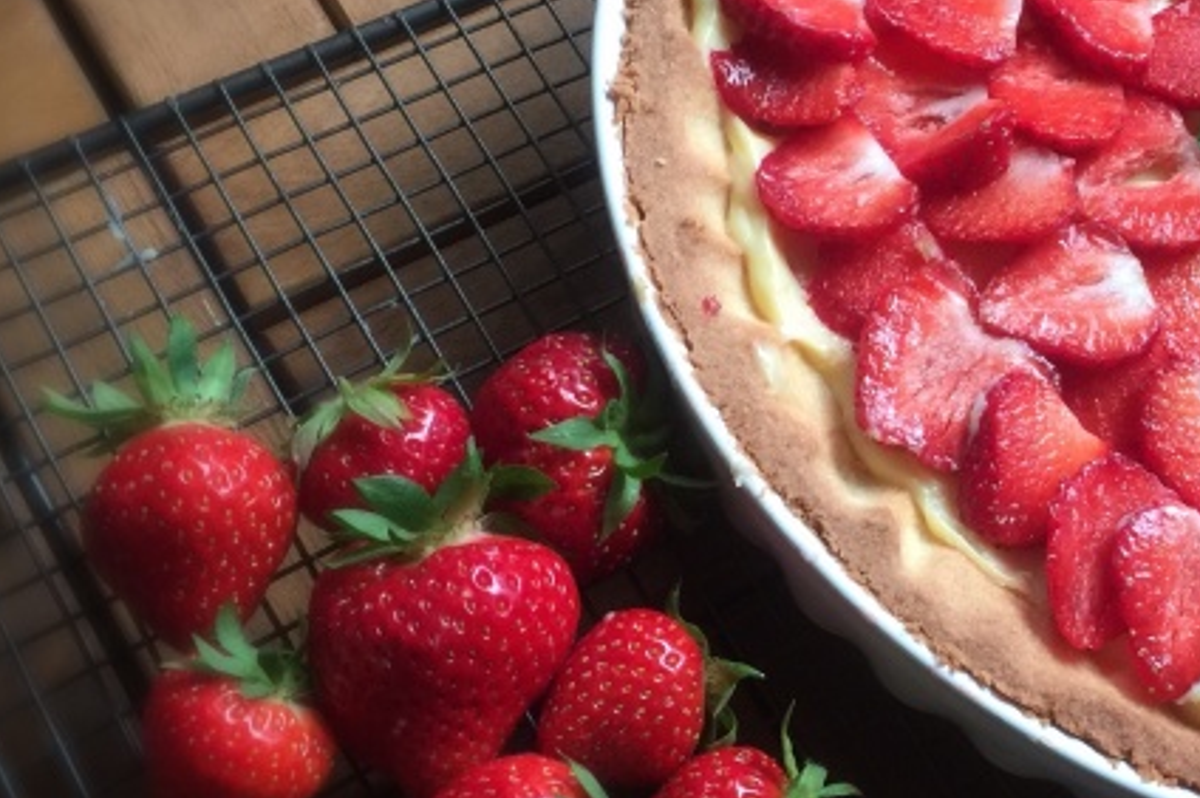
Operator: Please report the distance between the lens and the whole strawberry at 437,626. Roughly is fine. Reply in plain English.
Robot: From the lens, the whole strawberry at 437,626 is about 41cm away.
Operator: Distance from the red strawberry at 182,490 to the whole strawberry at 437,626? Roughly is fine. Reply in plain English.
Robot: The real-world distance between the whole strawberry at 437,626 and the red strawberry at 182,490 is approximately 5cm.
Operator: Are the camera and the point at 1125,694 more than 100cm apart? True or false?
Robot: False.
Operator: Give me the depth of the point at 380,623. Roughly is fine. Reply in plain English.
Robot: Looking through the camera, the point at 380,623 is about 42cm away.
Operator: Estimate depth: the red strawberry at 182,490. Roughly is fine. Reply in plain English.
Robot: Along the camera's viewing axis, the red strawberry at 182,490 is 42cm out.
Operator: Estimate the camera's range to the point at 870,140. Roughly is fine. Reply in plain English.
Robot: Looking through the camera, the point at 870,140 is about 47cm away.
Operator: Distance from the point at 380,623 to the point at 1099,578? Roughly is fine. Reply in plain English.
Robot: Measured in 3D, the distance from the point at 1099,578 to the point at 380,623 is 12cm.
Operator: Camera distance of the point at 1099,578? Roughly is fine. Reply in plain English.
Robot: The scene depth at the point at 1099,578 is 44cm.
